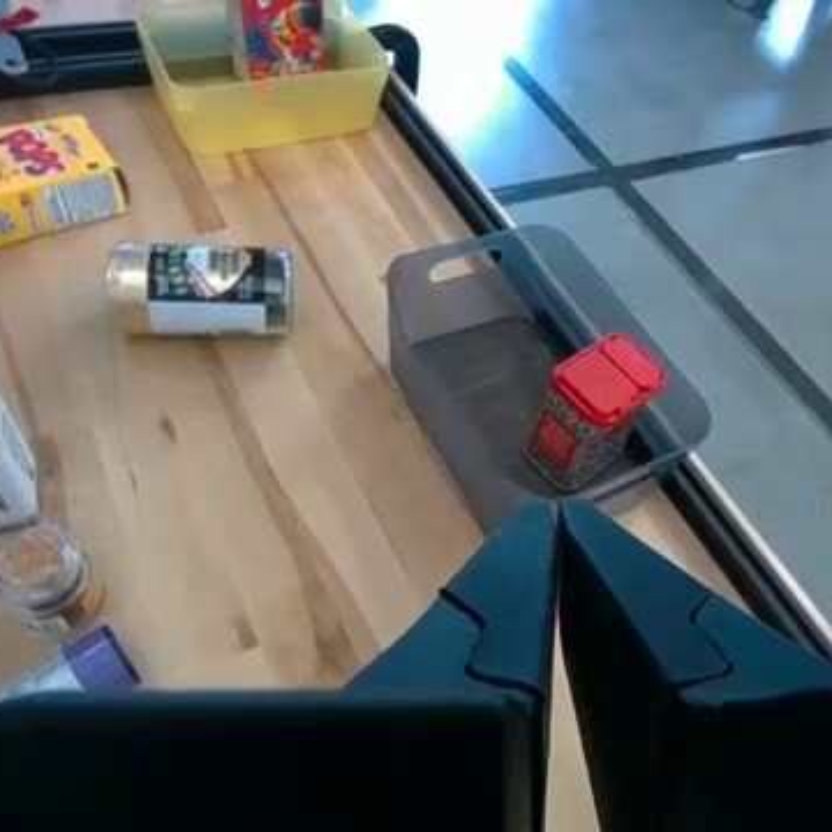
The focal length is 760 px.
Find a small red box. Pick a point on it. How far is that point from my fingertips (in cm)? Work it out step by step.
Where the fingertips would meet: pixel (571, 542), depth ≈ 10.9 cm
Small red box: pixel (611, 377), depth ≈ 44.6 cm
Ahead = object depth - fingertip depth = 44.6 - 10.9 = 33.7 cm
Right of the fingertips ≈ 5.6 cm
Down from the fingertips ≈ -4.0 cm
Straight-line distance = √(ahead² + right² + down²) = √(33.7² + 5.6² + (-4.0)²) = 34.4 cm
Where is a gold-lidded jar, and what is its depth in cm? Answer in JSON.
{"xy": [42, 578], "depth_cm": 34.5}
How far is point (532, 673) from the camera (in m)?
0.061
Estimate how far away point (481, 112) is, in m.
2.275
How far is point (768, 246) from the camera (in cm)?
214.5
